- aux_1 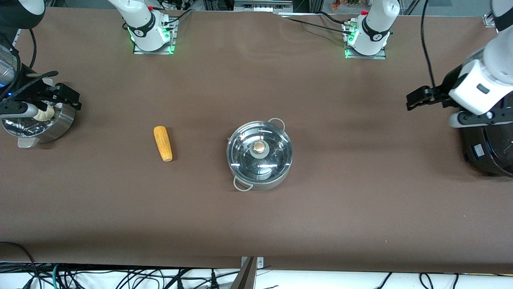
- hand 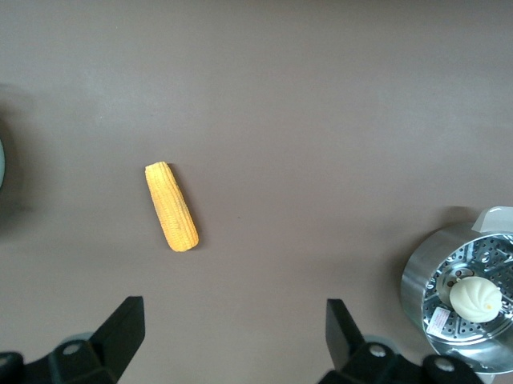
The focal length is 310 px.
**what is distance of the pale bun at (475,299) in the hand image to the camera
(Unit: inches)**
20.6 inches

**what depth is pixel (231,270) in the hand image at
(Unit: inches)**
22.1 inches

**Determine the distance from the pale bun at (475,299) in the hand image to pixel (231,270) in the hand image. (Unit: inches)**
16.5 inches

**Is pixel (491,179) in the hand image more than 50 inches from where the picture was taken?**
no

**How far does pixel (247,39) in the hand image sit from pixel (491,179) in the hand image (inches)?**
19.1 inches

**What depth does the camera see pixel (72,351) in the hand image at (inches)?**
4.1 inches

